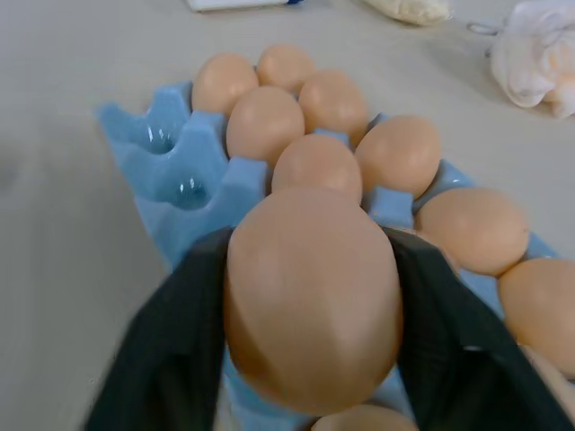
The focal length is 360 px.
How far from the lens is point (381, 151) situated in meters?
0.173

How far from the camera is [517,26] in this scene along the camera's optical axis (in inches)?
11.11

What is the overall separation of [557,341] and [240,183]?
136 mm

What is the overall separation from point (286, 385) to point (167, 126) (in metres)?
0.180

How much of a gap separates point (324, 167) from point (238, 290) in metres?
0.093

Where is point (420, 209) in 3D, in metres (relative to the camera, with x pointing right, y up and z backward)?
(0.063, 0.002, -0.160)

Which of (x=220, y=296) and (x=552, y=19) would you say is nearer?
(x=220, y=296)

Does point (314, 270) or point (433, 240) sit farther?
point (433, 240)

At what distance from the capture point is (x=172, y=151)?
0.187 metres

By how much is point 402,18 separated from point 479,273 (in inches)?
13.55

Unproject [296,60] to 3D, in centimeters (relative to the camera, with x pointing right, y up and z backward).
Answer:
(0.9, 9.7, -22.4)

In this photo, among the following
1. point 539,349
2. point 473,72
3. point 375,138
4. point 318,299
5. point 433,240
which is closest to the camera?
point 318,299

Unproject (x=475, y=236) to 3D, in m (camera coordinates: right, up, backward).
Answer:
(0.079, -0.010, -0.144)

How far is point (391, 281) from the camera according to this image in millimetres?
75

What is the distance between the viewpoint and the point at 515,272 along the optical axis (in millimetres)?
137

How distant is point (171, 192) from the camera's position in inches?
7.32

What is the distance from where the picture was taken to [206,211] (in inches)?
6.38

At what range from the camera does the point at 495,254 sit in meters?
0.142

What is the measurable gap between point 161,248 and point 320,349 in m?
0.094

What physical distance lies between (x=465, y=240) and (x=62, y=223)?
19.4 centimetres

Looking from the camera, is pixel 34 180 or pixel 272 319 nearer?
pixel 272 319

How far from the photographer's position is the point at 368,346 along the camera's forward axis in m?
0.068

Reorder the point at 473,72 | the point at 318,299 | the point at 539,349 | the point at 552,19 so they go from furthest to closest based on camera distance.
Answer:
the point at 473,72
the point at 552,19
the point at 539,349
the point at 318,299
